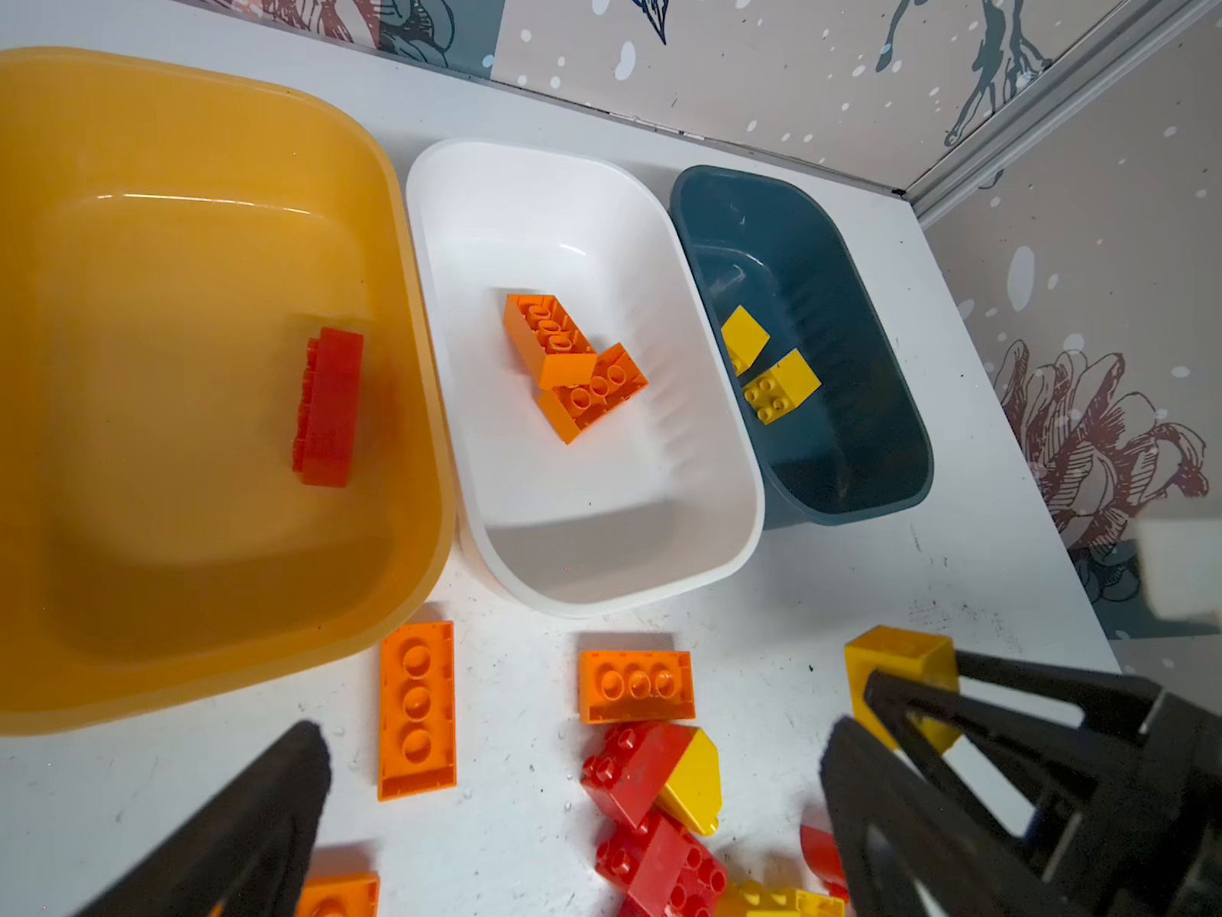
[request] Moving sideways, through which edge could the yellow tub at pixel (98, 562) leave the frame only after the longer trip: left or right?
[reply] Right
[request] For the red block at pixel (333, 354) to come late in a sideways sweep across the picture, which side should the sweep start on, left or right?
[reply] Right
